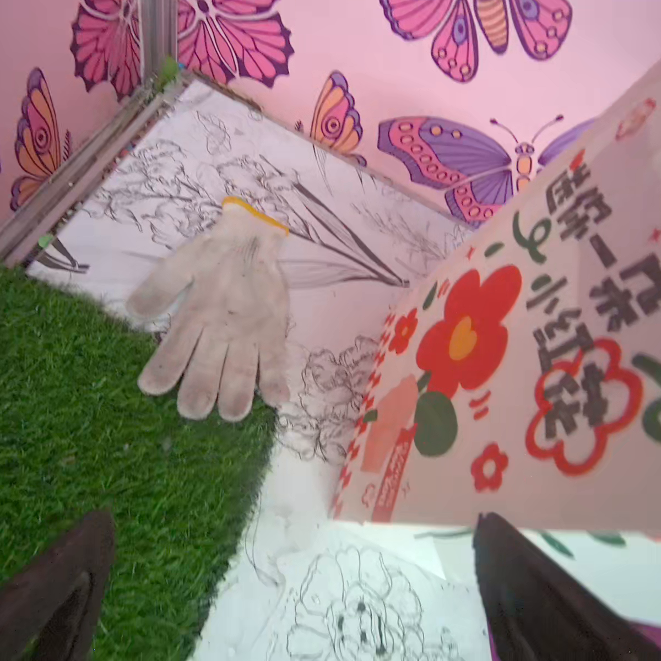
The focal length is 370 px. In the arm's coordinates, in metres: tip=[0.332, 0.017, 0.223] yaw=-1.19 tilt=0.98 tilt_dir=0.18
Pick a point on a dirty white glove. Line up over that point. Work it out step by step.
Dirty white glove: at (226, 338)
Where the gripper would land: (207, 537)
Error right in the image ≈ 0.002 m
Error up in the image ≈ 0.148 m
Image right, in the arm's axes = (cos(yaw), sin(yaw)) = (cos(-1.19), sin(-1.19)) = (0.372, -0.928)
Image up, in the arm's axes = (-sin(yaw), cos(yaw)) = (0.928, 0.372)
Move = error right · image right + error up · image up = 0.002 · (0.372, -0.928) + 0.148 · (0.928, 0.372) = (0.138, 0.053) m
Target = tip + move = (0.332, 0.017) + (0.138, 0.053) = (0.470, 0.070) m
Distance to move = √(0.138² + 0.053²) = 0.148 m
Lined up already (within 0.02 m)? 0.148 ≥ 0.02, so no
